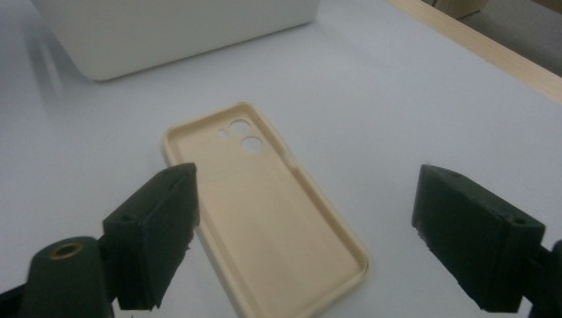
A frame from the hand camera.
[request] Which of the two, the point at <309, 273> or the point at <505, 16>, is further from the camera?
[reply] The more distant is the point at <505, 16>.
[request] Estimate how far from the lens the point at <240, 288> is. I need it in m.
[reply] Looks like 0.170 m.
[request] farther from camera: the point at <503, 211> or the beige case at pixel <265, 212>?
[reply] The beige case at pixel <265, 212>, by depth.
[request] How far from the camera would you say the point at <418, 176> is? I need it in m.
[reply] That's 0.226 m.
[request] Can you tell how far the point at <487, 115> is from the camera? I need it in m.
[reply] Depth: 0.272 m.
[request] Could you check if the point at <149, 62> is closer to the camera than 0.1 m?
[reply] no
